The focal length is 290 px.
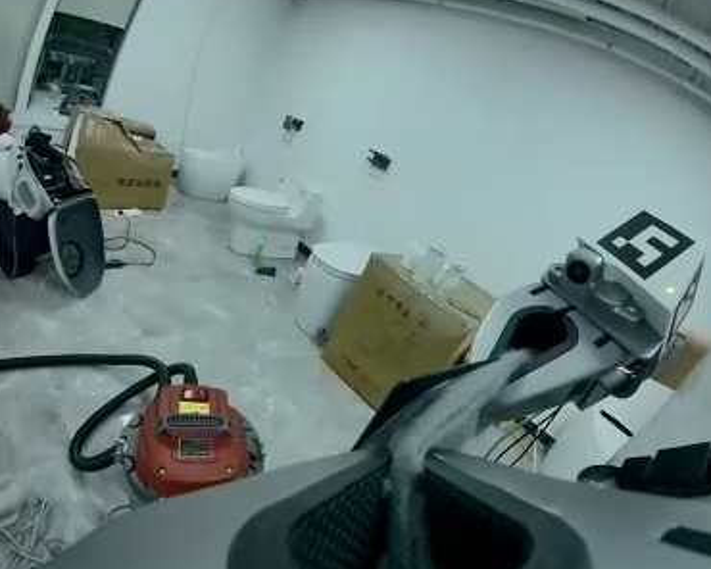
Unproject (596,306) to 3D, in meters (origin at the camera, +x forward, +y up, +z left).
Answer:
(0.154, -0.012, -0.160)

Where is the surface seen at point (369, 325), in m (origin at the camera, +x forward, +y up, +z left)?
(1.304, -0.187, -0.063)

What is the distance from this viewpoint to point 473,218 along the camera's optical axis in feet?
6.002

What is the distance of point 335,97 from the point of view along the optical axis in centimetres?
241.9

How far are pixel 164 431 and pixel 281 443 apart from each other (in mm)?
638

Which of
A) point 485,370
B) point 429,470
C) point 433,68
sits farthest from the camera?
point 433,68

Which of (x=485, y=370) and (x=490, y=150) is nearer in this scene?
(x=485, y=370)

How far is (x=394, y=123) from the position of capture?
6.920 ft

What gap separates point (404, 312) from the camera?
119.5 cm

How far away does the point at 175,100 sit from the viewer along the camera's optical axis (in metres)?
2.595

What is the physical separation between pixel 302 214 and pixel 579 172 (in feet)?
6.517

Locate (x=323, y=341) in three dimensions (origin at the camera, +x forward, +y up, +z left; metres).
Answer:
(1.669, -0.328, 0.188)

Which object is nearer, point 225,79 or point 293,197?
point 293,197

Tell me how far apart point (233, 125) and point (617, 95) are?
144.35 inches

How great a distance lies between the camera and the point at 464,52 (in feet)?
5.750

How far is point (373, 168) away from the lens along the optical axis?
2242mm

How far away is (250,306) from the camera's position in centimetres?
166.8

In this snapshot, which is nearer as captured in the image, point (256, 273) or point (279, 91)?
point (256, 273)

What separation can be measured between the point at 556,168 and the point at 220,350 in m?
2.143

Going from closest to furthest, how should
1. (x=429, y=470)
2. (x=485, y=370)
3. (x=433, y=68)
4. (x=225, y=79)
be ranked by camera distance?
1. (x=429, y=470)
2. (x=485, y=370)
3. (x=433, y=68)
4. (x=225, y=79)

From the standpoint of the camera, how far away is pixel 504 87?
5.340 feet

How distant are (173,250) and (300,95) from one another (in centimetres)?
193.9

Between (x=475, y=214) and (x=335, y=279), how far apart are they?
1062 mm
